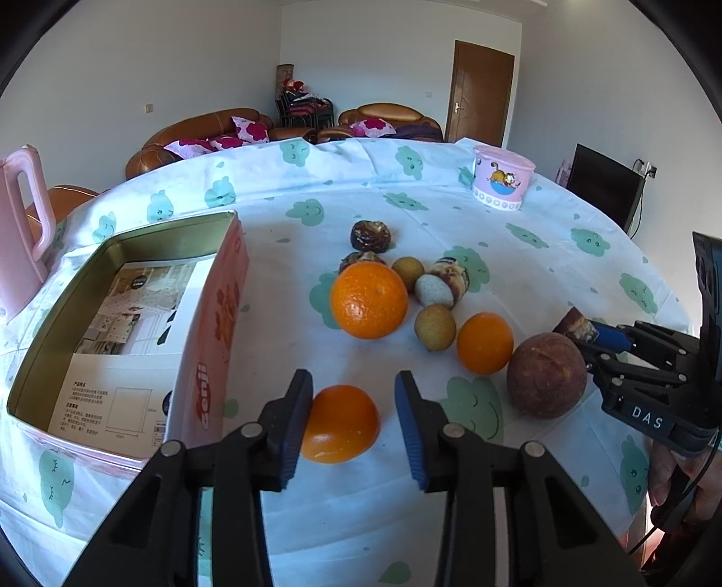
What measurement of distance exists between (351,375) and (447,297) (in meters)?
0.078

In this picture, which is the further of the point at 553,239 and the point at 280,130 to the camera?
the point at 280,130

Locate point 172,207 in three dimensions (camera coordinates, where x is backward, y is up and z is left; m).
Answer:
(-0.297, 0.138, 0.245)

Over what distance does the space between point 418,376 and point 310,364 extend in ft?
0.205

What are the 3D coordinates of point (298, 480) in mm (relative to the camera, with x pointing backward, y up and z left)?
(-107, -78, 25)

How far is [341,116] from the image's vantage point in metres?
3.121

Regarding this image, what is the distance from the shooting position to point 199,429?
98 millimetres

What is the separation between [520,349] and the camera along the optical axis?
0.418 feet

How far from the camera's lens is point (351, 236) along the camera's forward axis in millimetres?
239

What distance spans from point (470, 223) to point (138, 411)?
37.0 cm

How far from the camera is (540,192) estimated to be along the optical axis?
0.360 m

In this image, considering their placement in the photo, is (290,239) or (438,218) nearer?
(290,239)

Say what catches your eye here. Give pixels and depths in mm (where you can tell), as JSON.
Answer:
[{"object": "open pink tin", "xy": [113, 334]}, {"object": "small orange", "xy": [340, 423], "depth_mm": 104}]

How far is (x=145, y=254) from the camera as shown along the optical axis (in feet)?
0.702

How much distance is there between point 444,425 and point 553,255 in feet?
1.028

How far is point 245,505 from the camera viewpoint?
4.8cm

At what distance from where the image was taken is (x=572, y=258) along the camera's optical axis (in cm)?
27.6

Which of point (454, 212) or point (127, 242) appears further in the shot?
point (454, 212)
